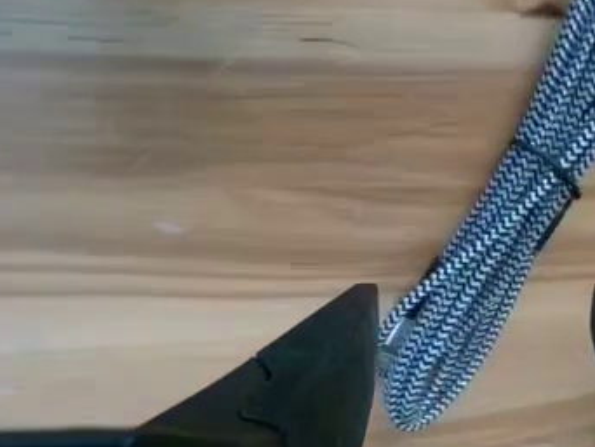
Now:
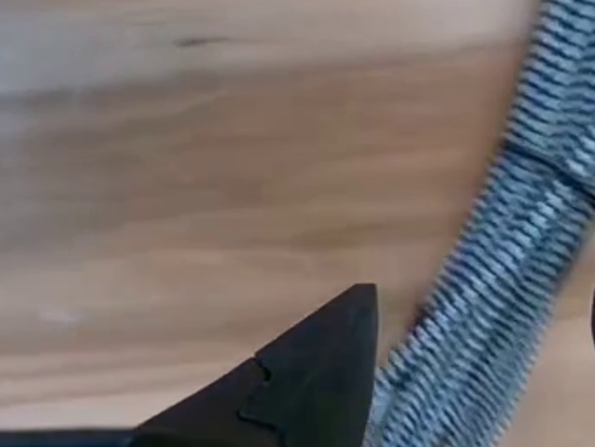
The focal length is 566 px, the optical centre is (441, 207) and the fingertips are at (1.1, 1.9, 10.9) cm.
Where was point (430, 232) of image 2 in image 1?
[452, 199]
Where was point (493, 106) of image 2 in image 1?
[508, 115]
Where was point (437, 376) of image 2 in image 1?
[441, 313]
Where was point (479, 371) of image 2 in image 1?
[473, 310]
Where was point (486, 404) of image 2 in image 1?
[473, 339]
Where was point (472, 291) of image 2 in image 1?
[475, 249]
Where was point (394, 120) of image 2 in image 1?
[438, 115]
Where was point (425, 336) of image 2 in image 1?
[436, 282]
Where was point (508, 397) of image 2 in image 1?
[487, 338]
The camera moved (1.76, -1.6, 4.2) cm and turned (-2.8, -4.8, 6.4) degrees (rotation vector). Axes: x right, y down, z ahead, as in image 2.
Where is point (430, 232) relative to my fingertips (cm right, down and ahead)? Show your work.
Same point in image 1: (452, 199)
Lens distortion: small
Without the rotation = (452, 199) rotated by (2.8, 4.8, -6.4) degrees = (497, 167)
Disparity in x = 497 - 430 = 67 px
Pixels from centre = 497 - 441 = 56 px
Depth = (focal length * move right - pixels from centre * move ahead) / disparity = (566 * 1.76 - 56 * 4.2) / 67 = (996.16 - 235.2) / 67 = 760.96 / 67 = 11.4 cm
Right of the camera = (x - centre x) * depth / focal length = (430 - 441) * 11.4 / 566 = -0.2 cm
Down from the camera = (y - centre y) * depth / focal length = (232 - 207) * 11.4 / 566 = 0.5 cm
Offset = (right, down, depth) - fingertips = (-0.2, 0.5, 11.4) - (1.1, 1.9, 10.9) = (-1.3, -1.4, 0.5) cm
Would the fingertips close on that exact spot? maybe
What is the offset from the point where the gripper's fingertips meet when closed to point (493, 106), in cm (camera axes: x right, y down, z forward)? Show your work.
Same point in image 1: (508, 115)
Lens distortion: small
Without the rotation = (508, 115) rotated by (2.8, 4.8, -6.4) degrees = (545, 75)
Disparity in x = 545 - 493 = 52 px
Pixels from centre = 545 - 441 = 104 px
Depth = (focal length * move right - pixels from centre * move ahead) / disparity = (566 * 1.76 - 104 * 4.2) / 52 = (996.16 - 436.8) / 52 = 559.36 / 52 = 10.8 cm
Right of the camera = (x - centre x) * depth / focal length = (493 - 441) * 10.8 / 566 = 1.0 cm
Down from the camera = (y - centre y) * depth / focal length = (106 - 207) * 10.8 / 566 = -1.9 cm
Offset = (right, down, depth) - fingertips = (1.0, -1.9, 10.8) - (1.1, 1.9, 10.9) = (-0.1, -3.8, -0.1) cm
Would the fingertips close on that exact spot? no
